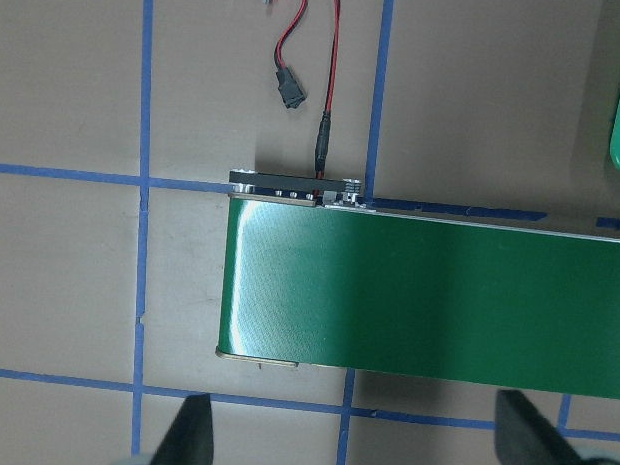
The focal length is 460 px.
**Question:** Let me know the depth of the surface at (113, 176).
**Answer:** About 499 mm.

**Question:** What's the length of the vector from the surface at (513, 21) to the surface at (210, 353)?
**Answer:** My estimate is 468 mm.

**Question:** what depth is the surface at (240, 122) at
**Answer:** 482 mm or so.

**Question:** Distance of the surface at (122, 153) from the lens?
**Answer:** 495 mm or so.

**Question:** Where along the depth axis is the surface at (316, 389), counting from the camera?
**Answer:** Maybe 521 mm.

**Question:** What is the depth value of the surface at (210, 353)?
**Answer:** About 523 mm from the camera.

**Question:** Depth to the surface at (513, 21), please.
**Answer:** I'd estimate 453 mm.

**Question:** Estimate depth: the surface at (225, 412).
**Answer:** The depth is 533 mm.

